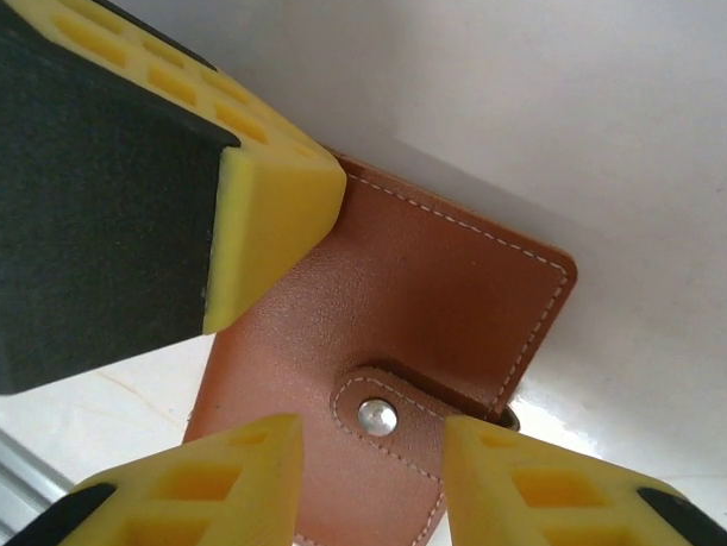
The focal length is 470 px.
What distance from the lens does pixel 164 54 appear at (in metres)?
0.09

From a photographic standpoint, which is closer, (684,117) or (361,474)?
(684,117)

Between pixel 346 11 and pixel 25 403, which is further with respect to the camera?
pixel 25 403

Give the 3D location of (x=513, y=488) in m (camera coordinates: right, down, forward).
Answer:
(0.021, 0.030, 0.064)

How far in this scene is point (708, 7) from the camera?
91 millimetres

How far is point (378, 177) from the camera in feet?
0.35

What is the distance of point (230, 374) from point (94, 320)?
0.06 meters

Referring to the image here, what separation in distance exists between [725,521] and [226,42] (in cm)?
17.4

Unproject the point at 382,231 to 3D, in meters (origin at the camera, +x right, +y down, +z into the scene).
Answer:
(0.004, -0.010, 0.107)

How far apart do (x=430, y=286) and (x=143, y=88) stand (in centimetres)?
6.9

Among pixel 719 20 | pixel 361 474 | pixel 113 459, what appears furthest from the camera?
pixel 113 459

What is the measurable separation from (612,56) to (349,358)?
0.09m

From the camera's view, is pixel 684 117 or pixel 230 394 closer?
pixel 684 117

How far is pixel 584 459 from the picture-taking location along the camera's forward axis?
0.07 metres

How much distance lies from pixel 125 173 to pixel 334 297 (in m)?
0.06

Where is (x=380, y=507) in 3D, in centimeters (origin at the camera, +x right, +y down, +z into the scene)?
(0.4, 6.1, 12.1)

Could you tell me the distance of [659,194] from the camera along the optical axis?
0.10m

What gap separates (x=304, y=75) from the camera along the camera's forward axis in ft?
0.39

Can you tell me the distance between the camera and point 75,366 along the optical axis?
2.92 inches

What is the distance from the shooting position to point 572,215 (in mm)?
107

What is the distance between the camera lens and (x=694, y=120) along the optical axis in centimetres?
9.6

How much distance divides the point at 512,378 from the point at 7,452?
0.665 ft

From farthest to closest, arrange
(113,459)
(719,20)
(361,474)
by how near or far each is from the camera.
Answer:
1. (113,459)
2. (361,474)
3. (719,20)
